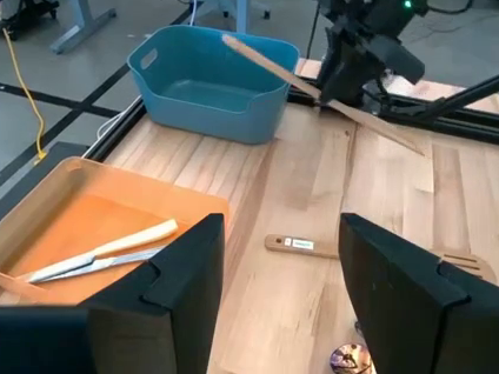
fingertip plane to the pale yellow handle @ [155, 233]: 0.351 m.
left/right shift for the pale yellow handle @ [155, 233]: Left 0.136 m.
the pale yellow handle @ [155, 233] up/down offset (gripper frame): Down 0.202 m.
